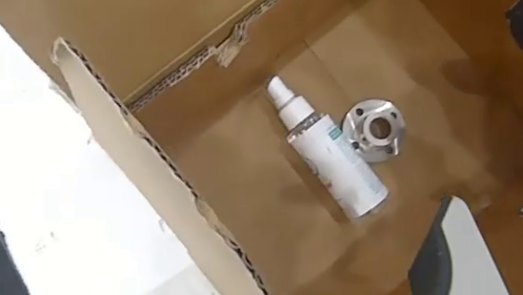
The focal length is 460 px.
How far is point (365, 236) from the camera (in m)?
0.40
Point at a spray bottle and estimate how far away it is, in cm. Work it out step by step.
Position in the image: (343, 172)
Opposite edges: (269, 79), (373, 208)
Size in the image = sqrt((373 - 269)^2 + (208 - 79)^2) = 166 px
True size: about 13.5 cm
Depth = focal length * true size / size in the image = 460 * 13.5 / 166 = 37.4 cm
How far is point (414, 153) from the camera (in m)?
0.41
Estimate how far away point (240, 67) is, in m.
0.34
